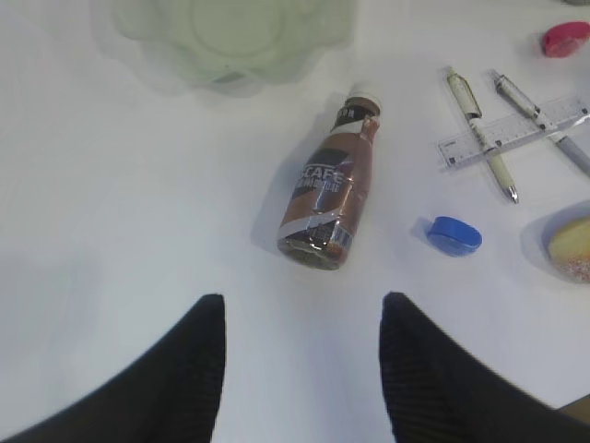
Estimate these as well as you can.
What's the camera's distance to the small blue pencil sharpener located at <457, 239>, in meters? Approximately 0.369 meters.
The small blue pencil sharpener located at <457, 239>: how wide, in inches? Approximately 1.5 inches.
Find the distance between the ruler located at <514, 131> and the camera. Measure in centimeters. Approximately 43.4 centimeters.
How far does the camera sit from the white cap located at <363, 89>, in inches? Approximately 15.7 inches.
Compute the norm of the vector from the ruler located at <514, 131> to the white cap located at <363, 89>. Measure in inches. Approximately 6.1 inches.
